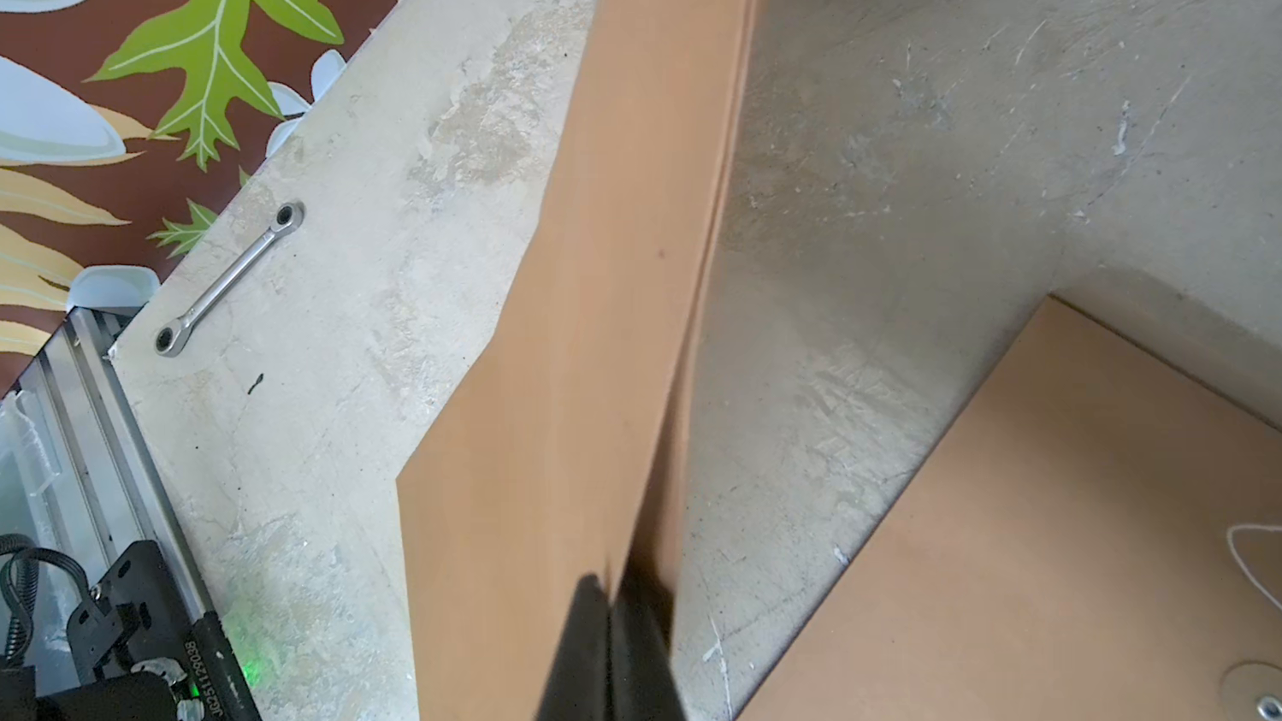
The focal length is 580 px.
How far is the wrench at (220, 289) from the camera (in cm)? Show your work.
Physical size ≈ 14.5 cm
Edges: (158, 352), (302, 207)
Apparent size = √((302 - 158)² + (352 - 207)²) = 204 px
Depth = focal length · physical size / apparent size = 580 · 14.5 / 204 = 41.2 cm
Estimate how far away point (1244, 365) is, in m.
0.224
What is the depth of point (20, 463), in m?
0.428
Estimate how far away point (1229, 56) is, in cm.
25.8
